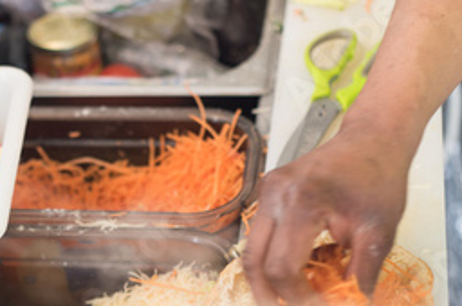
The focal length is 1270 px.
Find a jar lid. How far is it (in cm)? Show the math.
Pixel: (62, 31)
Edge pixels: (27, 33), (96, 31)
Span in the image = √((96 - 27)² + (33 - 31)²) = 69 px
Real span ≈ 6.7 cm
Distance = focal length × real span / span in the image = 1270 × 6.7 / 69 = 123.3 cm
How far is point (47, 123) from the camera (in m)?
1.151
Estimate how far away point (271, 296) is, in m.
0.798
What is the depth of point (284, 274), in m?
0.788
